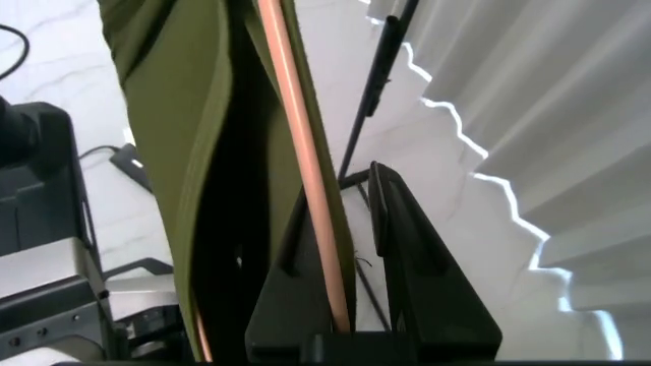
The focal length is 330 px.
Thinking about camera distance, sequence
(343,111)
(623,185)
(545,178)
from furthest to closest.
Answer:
(343,111) > (545,178) > (623,185)

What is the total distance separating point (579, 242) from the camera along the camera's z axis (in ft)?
3.533

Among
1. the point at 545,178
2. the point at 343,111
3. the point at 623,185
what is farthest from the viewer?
the point at 343,111

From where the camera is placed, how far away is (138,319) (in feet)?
2.678

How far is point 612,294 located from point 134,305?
1.394 meters

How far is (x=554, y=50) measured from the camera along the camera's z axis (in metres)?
0.963

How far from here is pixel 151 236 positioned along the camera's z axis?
111.0 centimetres

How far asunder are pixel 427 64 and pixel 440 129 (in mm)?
317

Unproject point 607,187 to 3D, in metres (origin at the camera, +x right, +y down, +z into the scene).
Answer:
(0.821, 0.013, 0.943)

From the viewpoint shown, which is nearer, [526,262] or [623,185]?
[623,185]

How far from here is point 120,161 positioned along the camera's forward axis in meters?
1.199

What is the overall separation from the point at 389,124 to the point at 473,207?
1.572 ft

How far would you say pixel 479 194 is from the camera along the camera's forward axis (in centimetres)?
130.9

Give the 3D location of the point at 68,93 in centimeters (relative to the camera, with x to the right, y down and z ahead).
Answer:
(-104.1, -36.6, 131.6)

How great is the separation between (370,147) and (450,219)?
0.414 m

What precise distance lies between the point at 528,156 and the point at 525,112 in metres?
0.156

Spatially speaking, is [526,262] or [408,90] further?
[408,90]

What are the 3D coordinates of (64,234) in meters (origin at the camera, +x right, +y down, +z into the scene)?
(-0.321, 0.064, 0.400)

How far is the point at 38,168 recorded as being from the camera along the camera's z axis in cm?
42.7

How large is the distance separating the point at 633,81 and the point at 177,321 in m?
1.293

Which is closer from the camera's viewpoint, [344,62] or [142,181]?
[142,181]

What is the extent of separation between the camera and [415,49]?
1.542 meters

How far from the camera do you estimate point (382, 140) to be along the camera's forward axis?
4.478 ft
